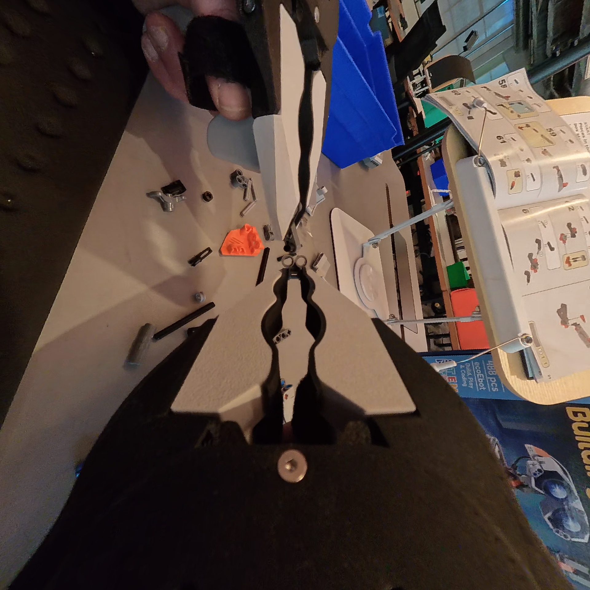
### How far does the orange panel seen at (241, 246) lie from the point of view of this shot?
21.7 centimeters from the camera.

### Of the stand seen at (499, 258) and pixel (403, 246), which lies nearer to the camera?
The stand seen at (499, 258), I think.

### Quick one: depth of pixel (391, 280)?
Estimated at 51.3 centimeters.

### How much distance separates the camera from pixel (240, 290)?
The camera is 21.5 centimeters from pixel (240, 290).

